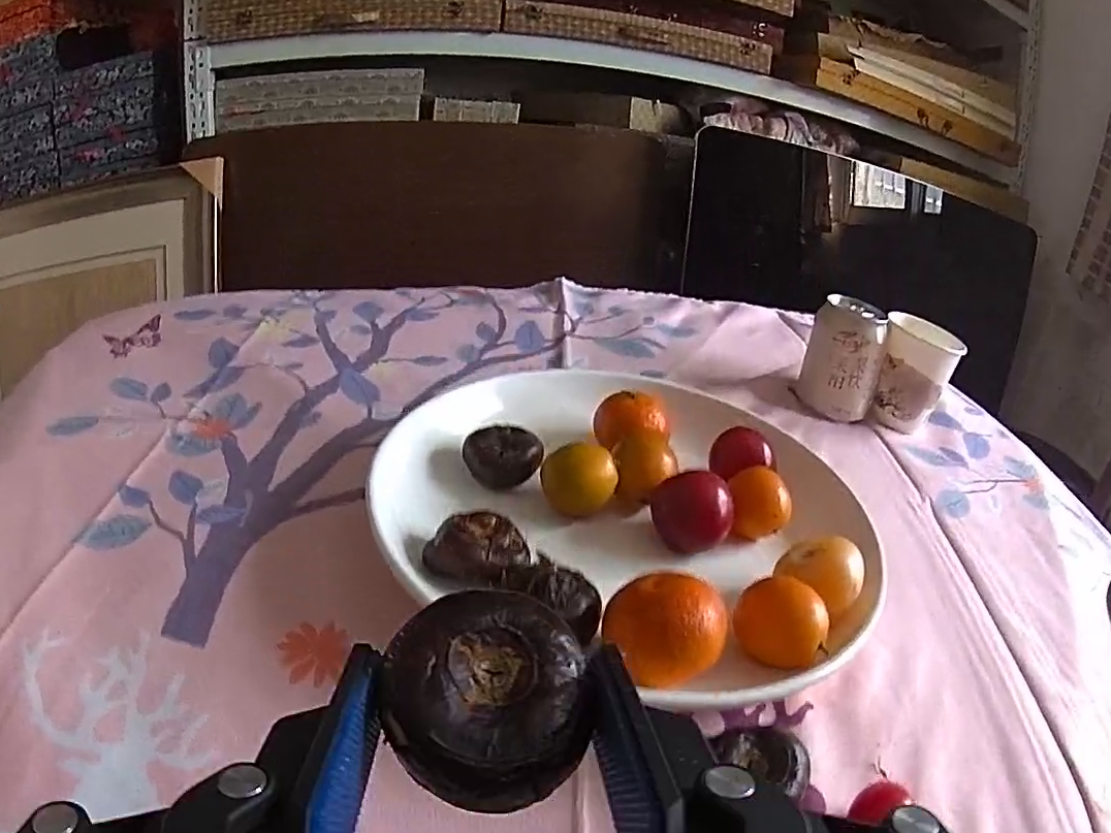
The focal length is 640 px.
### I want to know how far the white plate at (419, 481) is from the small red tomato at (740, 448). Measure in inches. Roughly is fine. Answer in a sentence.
Measured point to point, the white plate at (419, 481) and the small red tomato at (740, 448) are 7 inches apart.

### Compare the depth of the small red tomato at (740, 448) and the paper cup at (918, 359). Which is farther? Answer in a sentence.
As for the small red tomato at (740, 448) and the paper cup at (918, 359), the farther away is the paper cup.

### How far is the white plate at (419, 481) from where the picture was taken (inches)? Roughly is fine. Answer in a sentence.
The z-distance from the camera to the white plate at (419, 481) is 13 inches.

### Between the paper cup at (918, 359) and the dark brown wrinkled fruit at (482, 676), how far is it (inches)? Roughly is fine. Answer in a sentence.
distance from the dark brown wrinkled fruit at (482, 676) to the paper cup at (918, 359) is roughly 18 inches

